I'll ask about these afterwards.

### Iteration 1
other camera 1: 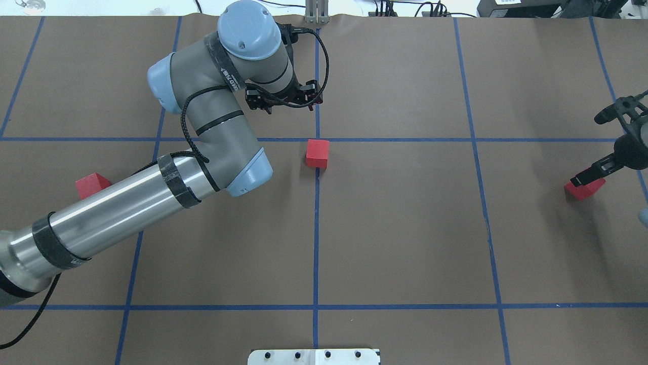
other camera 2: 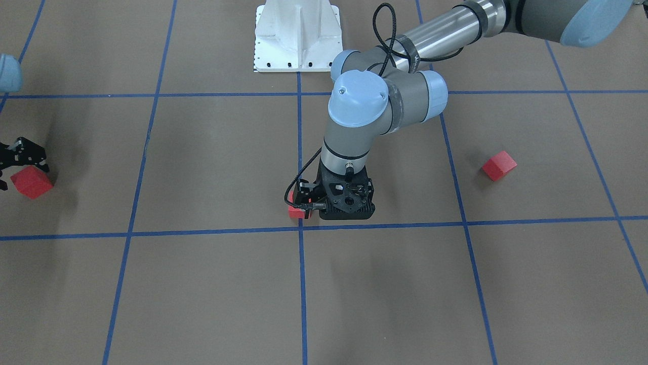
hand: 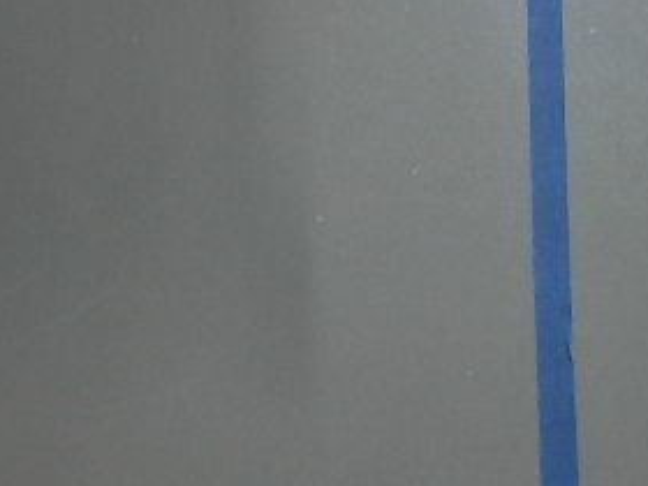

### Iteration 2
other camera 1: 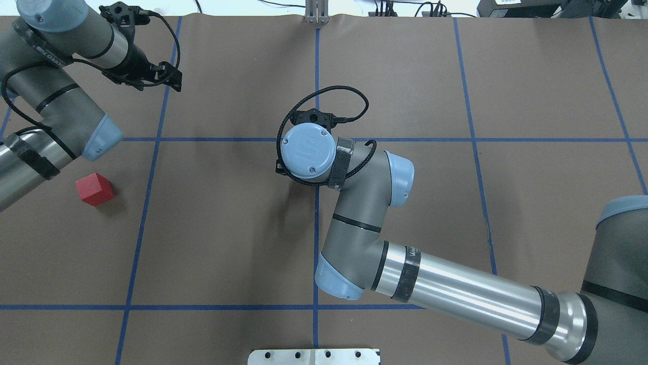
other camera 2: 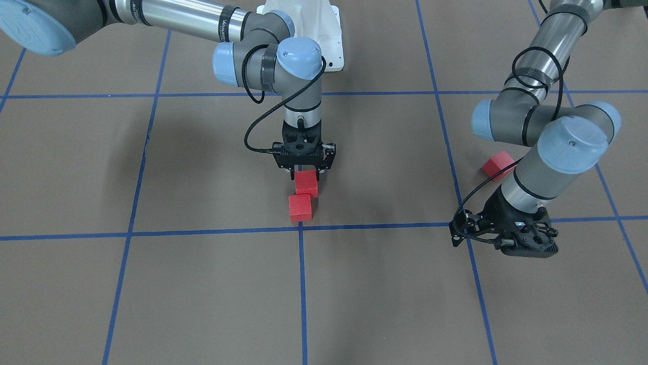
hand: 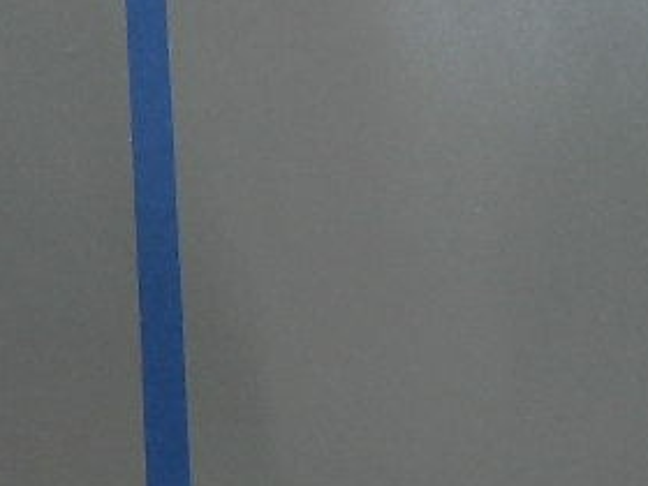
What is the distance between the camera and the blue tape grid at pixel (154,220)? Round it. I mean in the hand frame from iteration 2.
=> Estimated at 26 cm.
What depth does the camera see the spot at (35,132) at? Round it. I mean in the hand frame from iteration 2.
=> It's 26 cm away.
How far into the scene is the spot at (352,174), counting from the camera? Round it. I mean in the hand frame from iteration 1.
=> Roughly 29 cm.
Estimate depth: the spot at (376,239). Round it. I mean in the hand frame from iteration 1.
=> Approximately 28 cm.
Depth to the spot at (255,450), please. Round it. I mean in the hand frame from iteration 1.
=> Depth: 27 cm.
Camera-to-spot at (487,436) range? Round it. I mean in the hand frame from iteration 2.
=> 26 cm or so.
